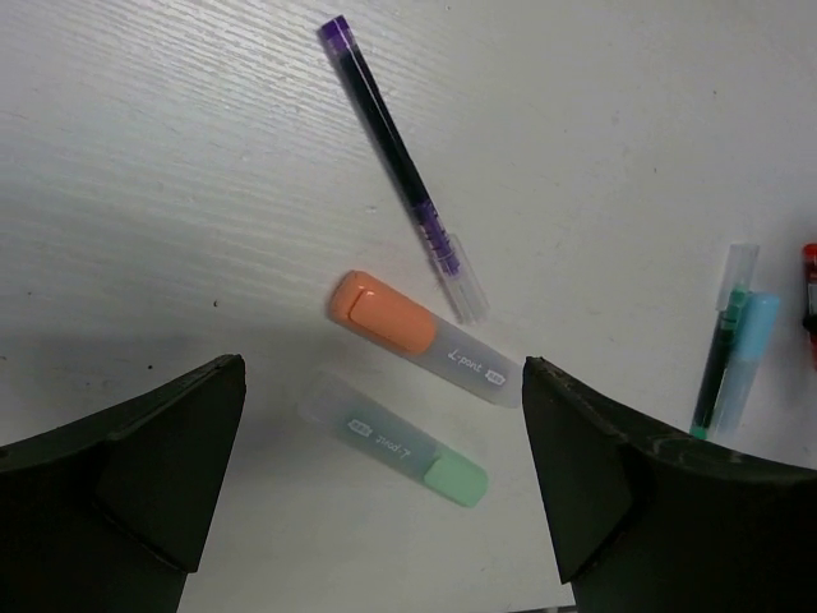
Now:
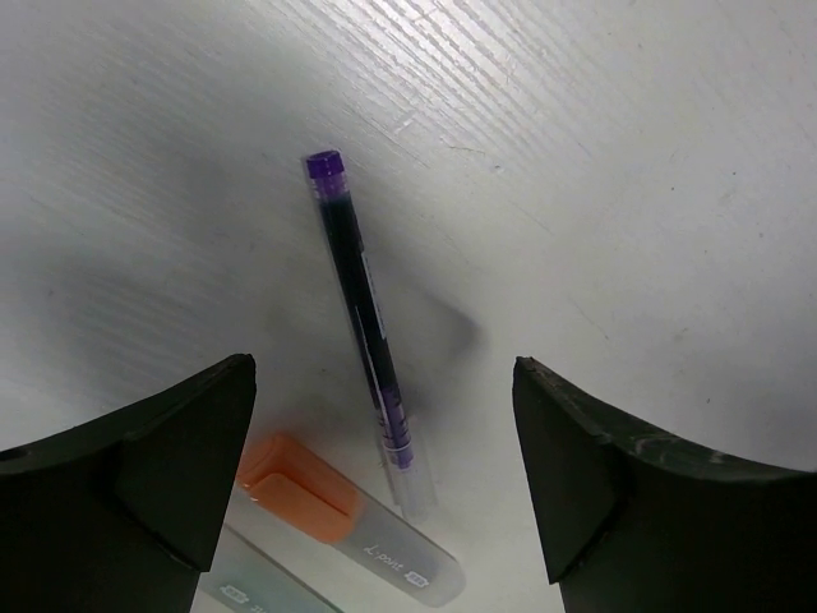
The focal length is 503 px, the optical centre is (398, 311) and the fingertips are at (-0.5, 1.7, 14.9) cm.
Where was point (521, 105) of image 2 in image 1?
out of view
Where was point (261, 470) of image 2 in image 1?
[352, 298]
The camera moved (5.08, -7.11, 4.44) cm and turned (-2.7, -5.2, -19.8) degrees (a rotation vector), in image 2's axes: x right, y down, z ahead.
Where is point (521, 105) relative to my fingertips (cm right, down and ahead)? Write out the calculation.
In image 1: out of view, so can't triangulate
Depth by eye ≈ 14.1 cm
Right of the camera = (x − centre x) × depth ÷ focal length = (521 − 398) × 14.1 ÷ 503 = 3.4 cm
Down from the camera = (y − centre y) × depth ÷ focal length = (105 − 311) × 14.1 ÷ 503 = -5.8 cm
Offset = (right, down, depth) − fingertips = (3.4, -5.8, 14.1) − (-0.5, 1.7, 14.9) = (3.9, -7.5, -0.8) cm
Between the fingers? no
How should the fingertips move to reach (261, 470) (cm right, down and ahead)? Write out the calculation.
In image 1: (352, 298)
Lens distortion: small
With the camera's turn undone = (352, 298) rotated by (2.7, 5.2, 19.8) degrees = (408, 268)
Shift in y = 268 − 470 = -202 px
Pixels from centre = 268 − 311 = -43 px
Depth = (focal length × move down − pixels from centre × move ahead) ÷ shift = (503 × (-7.11) − (-43) × 4.44) ÷ (-202) = (-3576.33 − (-190.92)) ÷ (-202) = -3385.41 ÷ (-202) = 16.8 cm
Right of the camera = (x − centre x) × depth ÷ focal length = (261 − 398) × 16.8 ÷ 503 = -4.6 cm
Down from the camera = (y − centre y) × depth ÷ focal length = (470 − 311) × 16.8 ÷ 503 = 5.3 cm
Offset = (right, down, depth) − fingertips = (-4.6, 5.3, 16.8) − (-0.5, 1.7, 14.9) = (-4.1, 3.6, 1.9) cm
Between the fingers? no
